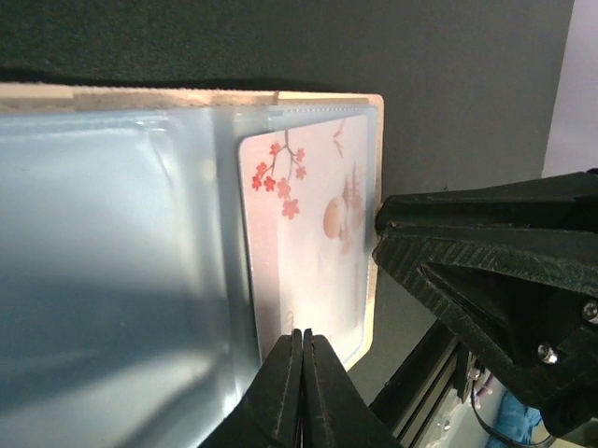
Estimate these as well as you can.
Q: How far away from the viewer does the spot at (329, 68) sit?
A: About 0.105 m
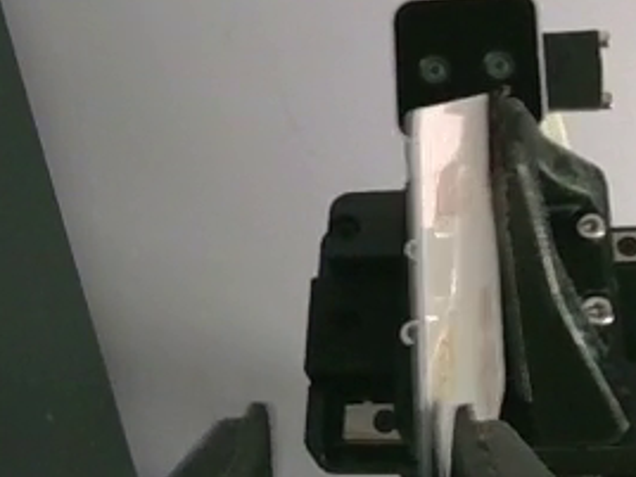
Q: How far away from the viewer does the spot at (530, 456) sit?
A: About 0.083 m
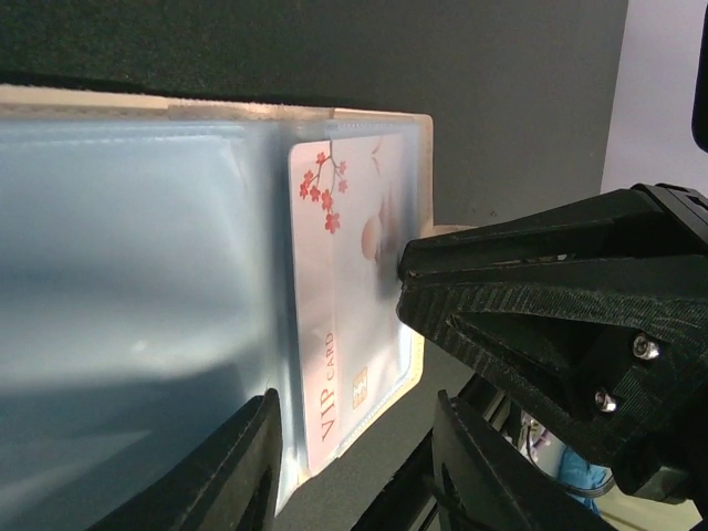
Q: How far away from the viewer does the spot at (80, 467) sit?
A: About 0.074 m
